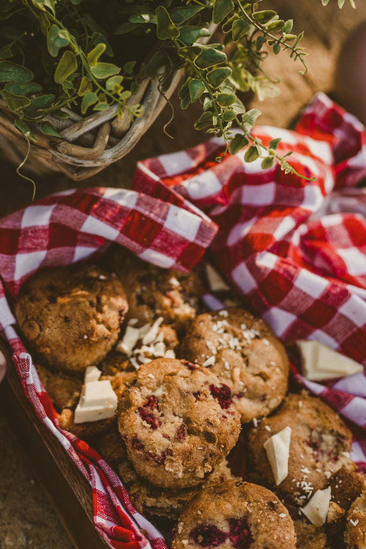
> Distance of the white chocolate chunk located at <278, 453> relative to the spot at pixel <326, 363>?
approximately 8 cm
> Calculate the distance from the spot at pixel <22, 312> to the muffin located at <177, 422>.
approximately 12 cm
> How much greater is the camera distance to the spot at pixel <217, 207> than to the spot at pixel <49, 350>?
approximately 6 cm
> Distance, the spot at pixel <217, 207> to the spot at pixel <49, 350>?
approximately 15 cm
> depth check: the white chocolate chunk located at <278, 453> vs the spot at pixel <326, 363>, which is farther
the spot at pixel <326, 363>
